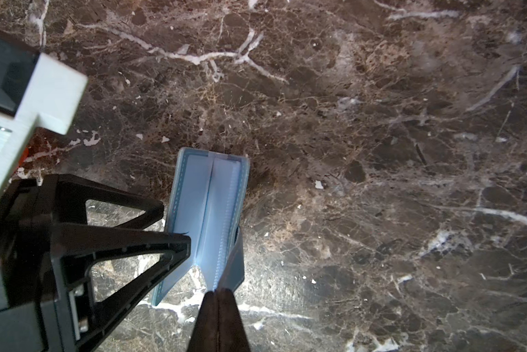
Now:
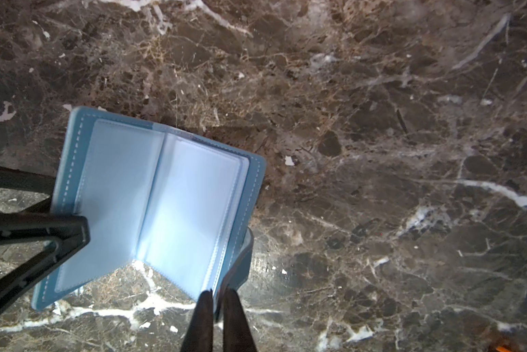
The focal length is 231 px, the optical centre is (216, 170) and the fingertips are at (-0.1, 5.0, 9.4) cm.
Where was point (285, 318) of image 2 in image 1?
[315, 324]
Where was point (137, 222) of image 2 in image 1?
[198, 234]
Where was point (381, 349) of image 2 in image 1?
out of view
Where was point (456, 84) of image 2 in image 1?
[470, 124]
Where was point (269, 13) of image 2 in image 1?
[303, 66]
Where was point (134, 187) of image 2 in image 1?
[199, 205]
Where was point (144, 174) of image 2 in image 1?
[204, 194]
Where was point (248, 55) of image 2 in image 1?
[284, 98]
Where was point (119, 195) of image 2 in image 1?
[191, 212]
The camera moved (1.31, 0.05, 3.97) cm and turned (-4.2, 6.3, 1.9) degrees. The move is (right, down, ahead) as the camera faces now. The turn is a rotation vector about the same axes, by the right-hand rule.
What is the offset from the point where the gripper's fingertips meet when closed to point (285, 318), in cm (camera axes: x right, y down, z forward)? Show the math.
Match in image 1: (315, 324)
Lens distortion: small
With the camera's turn undone = (315, 324) rotated by (4.2, -6.3, -1.9) degrees = (287, 293)
Disparity in y = 293 - 318 = -25 px
Pixels from centre = 293 - 170 = 123 px
Depth = (focal length · move down - pixels from centre · move ahead) / disparity = (231 · 0.05 - 123 · 3.97) / (-25) = (11.55 - 488.31) / (-25) = -476.76 / (-25) = 19.1 cm
Right of the camera ≈ 5.8 cm
Down from the camera ≈ 11.5 cm
Offset = (right, down, depth) - fingertips = (5.8, 11.5, 19.1) - (-0.1, 5.0, 9.4) = (5.9, 6.5, 9.7) cm
Between the fingers? no
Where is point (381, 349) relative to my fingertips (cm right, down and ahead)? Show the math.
Match in image 1: out of view, so can't triangulate
Depth by eye ≈ 17.4 cm
Right of the camera ≈ 12.6 cm
Down from the camera ≈ 12.6 cm
Offset = (right, down, depth) - fingertips = (12.6, 12.6, 17.4) - (-0.1, 5.0, 9.4) = (12.7, 7.6, 8.0) cm
Between the fingers? no
